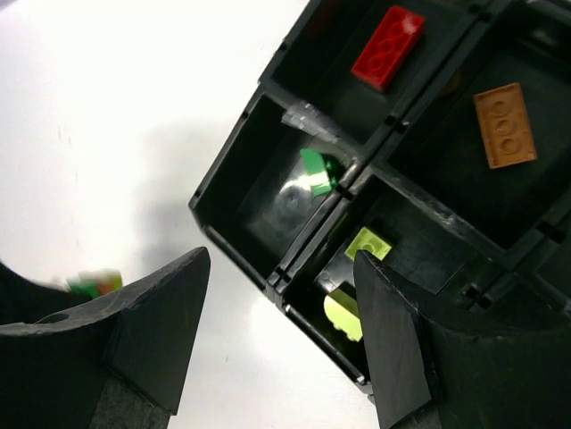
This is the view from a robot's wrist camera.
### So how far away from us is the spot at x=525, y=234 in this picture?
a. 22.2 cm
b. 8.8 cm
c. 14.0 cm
a

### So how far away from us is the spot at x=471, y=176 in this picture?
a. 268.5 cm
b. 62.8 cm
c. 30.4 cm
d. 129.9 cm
c

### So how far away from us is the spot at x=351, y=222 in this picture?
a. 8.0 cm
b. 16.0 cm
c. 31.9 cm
c

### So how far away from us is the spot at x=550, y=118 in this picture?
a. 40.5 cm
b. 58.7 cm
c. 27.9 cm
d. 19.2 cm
c

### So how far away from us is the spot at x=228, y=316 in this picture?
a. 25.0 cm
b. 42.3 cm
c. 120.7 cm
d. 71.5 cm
b

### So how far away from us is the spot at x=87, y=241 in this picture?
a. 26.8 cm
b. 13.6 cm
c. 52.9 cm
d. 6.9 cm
c

